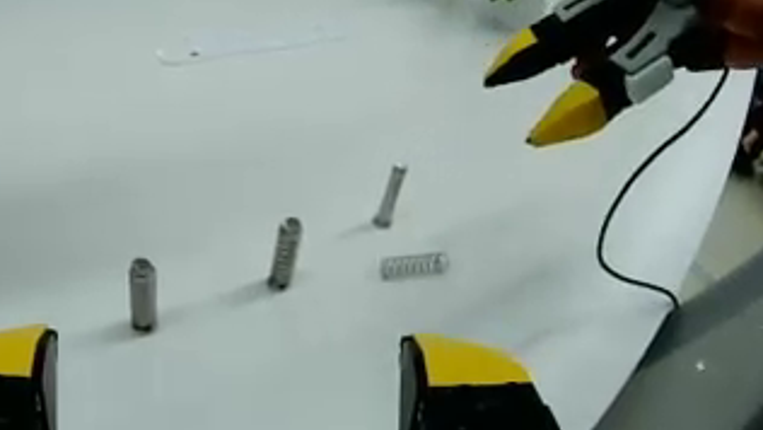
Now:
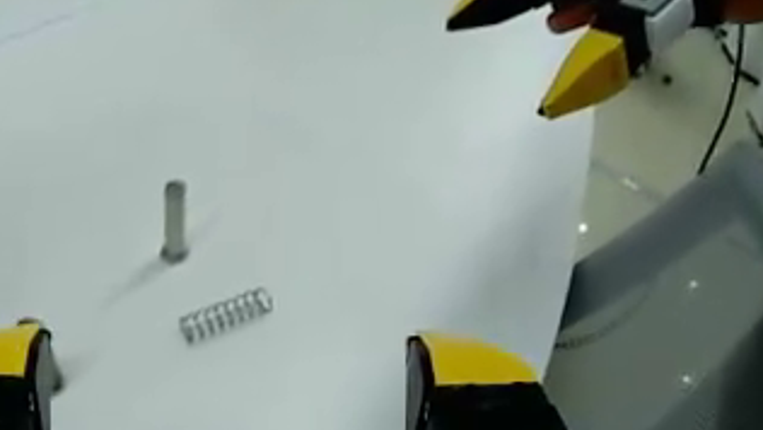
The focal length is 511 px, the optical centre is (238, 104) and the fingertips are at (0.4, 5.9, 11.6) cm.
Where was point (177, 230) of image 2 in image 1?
[390, 204]
